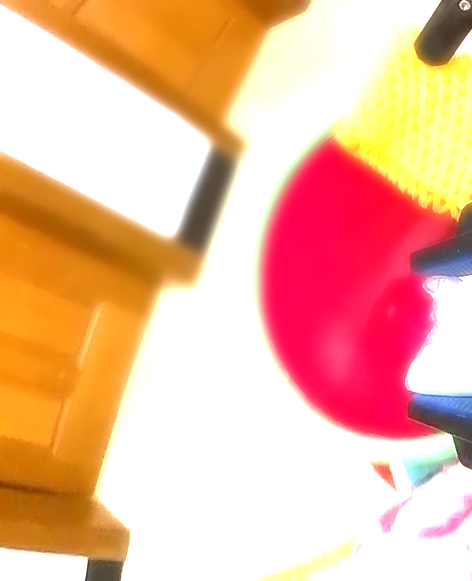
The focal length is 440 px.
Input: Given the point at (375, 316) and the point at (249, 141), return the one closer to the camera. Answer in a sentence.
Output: The point at (375, 316) is nearer the lens.
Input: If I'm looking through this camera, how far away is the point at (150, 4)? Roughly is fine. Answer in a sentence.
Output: Its depth is about 1467 millimetres.
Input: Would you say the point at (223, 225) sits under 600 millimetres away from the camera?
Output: nope
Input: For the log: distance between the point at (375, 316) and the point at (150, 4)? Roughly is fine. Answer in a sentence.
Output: It comes to 1636 millimetres.
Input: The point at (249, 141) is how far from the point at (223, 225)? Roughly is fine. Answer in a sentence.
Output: I'd say 342 millimetres.
